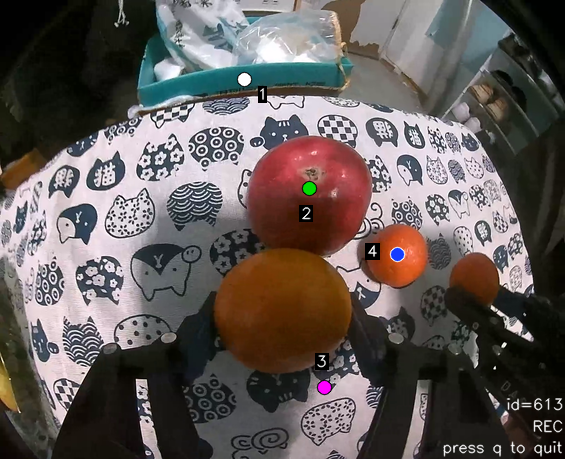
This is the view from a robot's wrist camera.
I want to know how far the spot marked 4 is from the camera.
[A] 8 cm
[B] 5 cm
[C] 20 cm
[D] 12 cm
D

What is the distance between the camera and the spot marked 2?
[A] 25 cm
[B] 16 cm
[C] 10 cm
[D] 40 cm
C

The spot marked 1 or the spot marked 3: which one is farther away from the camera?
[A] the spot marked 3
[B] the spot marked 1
B

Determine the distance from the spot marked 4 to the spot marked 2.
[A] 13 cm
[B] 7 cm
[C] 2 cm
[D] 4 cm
B

